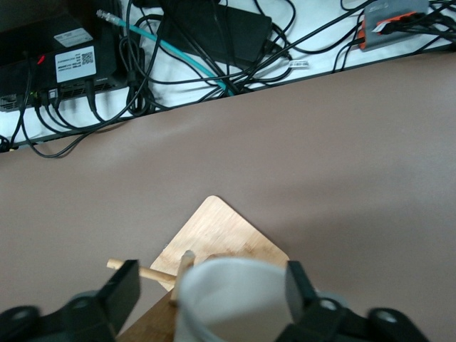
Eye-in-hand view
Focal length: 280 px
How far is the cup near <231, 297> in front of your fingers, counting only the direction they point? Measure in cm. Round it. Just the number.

1

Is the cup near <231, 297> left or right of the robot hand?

right

